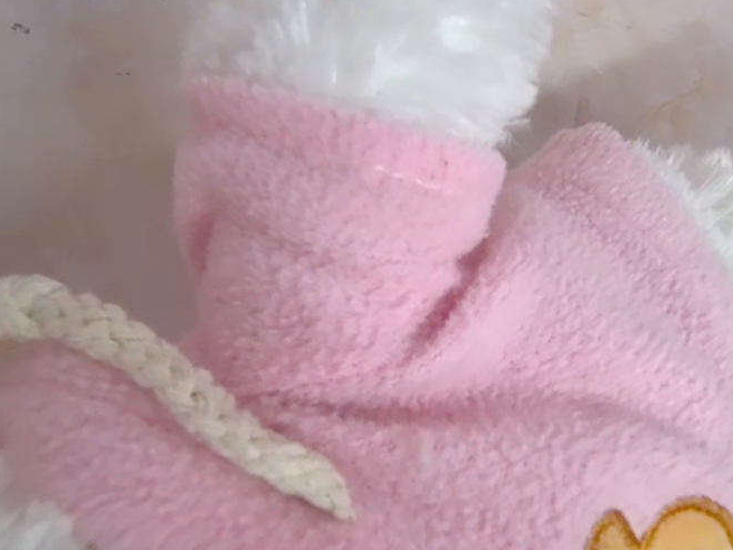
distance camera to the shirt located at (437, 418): 99 millimeters
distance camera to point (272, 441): 91 millimeters
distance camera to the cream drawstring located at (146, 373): 93 millimeters
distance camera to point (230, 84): 101 millimeters
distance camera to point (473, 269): 111 millimeters
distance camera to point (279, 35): 101 millimeters
